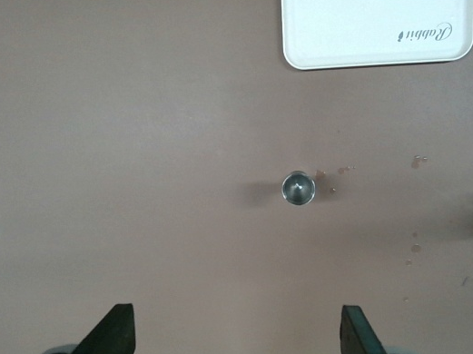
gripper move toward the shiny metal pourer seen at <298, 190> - Right 7.4 centimeters, up 3.0 centimeters and forward 43.1 centimeters
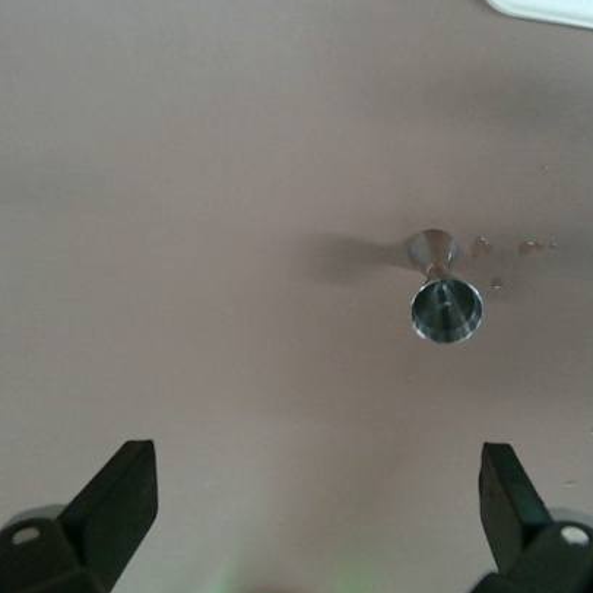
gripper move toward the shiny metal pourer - Right 7.1 centimeters, up 1.9 centimeters and forward 20.7 centimeters
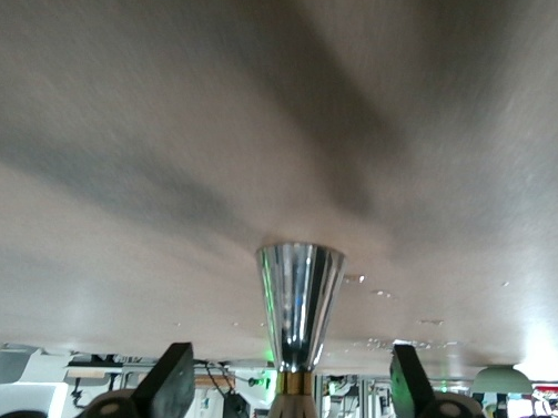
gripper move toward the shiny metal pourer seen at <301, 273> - Right 0.3 centimeters, up 3.7 centimeters and forward 1.4 centimeters
